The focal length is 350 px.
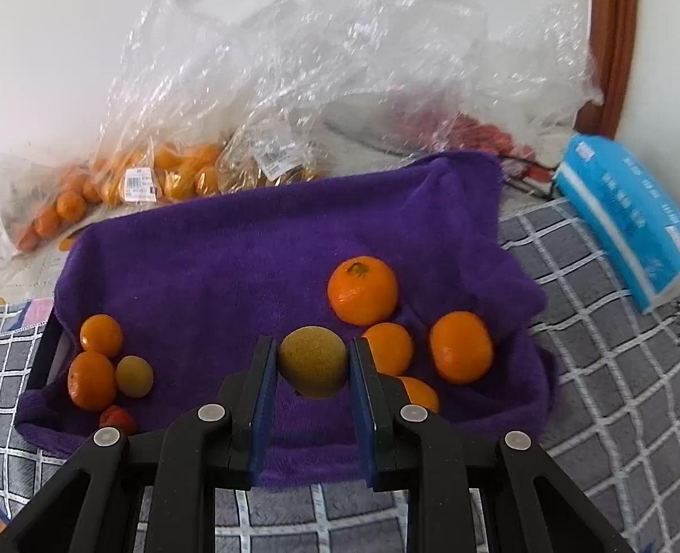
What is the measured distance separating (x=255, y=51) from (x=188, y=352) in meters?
0.280

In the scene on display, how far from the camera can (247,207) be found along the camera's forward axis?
0.272 m

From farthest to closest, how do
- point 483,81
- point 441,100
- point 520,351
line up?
point 483,81, point 441,100, point 520,351

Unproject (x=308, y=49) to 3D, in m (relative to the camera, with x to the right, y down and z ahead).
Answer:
(-0.023, -0.188, 0.242)

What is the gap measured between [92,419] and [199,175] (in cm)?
24.5

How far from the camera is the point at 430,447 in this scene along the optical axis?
7.0 cm

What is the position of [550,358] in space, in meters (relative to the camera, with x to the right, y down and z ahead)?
(0.128, 0.050, 0.177)

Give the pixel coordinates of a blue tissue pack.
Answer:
(631, 226)

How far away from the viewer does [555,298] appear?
8.64 inches

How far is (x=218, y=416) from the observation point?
0.249 ft

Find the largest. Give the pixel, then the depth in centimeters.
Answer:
(362, 290), 20.0 centimeters

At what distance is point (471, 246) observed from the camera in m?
0.217

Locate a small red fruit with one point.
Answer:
(116,418)

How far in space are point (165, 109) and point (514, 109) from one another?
0.380 metres

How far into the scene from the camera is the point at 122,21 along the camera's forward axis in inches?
9.98

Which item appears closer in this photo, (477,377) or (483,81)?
(477,377)

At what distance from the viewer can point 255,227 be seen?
0.915 feet

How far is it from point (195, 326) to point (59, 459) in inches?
6.02

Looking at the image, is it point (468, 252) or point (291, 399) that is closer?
point (291, 399)

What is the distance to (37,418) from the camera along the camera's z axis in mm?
148

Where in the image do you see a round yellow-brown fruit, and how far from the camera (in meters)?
[311, 369], 0.110 meters
